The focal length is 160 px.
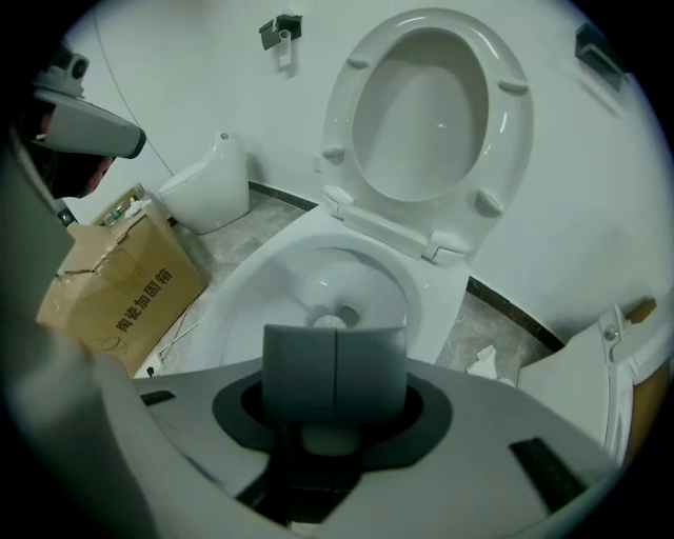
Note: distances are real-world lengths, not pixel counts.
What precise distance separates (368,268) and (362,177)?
0.210 m

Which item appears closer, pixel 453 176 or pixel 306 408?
pixel 306 408

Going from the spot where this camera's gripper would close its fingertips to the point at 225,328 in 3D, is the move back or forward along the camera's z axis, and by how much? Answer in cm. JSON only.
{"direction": "forward", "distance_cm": 10.6}

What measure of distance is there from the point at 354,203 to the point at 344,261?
0.482ft

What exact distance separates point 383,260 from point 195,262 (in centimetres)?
108.3

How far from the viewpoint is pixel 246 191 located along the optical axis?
98.7 centimetres

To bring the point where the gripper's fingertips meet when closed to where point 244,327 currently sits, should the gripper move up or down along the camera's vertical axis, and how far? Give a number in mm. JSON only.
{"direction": "down", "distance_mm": 50}

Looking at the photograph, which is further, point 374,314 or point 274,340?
point 374,314

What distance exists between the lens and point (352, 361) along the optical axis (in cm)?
6.2

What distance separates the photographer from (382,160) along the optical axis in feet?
0.876

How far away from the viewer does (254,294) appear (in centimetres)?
26.9

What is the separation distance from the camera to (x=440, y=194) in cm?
19.9

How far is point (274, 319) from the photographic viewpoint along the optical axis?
31.9cm

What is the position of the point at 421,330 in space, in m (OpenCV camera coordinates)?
(0.121, 0.086, 0.201)

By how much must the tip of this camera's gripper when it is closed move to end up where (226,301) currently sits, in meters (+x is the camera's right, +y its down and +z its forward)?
(-0.170, -0.001, 0.119)

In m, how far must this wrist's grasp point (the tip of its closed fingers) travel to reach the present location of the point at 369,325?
0.322

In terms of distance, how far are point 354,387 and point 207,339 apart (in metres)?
0.239

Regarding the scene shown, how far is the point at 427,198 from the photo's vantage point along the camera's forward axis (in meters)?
0.214

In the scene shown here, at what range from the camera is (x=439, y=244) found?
241 millimetres

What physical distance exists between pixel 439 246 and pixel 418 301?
0.101 m

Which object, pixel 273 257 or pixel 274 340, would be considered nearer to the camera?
pixel 274 340

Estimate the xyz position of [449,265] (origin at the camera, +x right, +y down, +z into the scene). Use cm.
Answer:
(20.7, -0.7, 25.5)

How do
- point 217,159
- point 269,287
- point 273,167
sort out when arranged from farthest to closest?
1. point 273,167
2. point 217,159
3. point 269,287

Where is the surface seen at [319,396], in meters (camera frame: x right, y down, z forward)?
(-0.007, 0.055, 0.058)

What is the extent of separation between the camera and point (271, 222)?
3.292 feet

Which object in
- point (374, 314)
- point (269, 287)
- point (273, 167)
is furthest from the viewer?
point (273, 167)

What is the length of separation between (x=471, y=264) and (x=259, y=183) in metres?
1.534
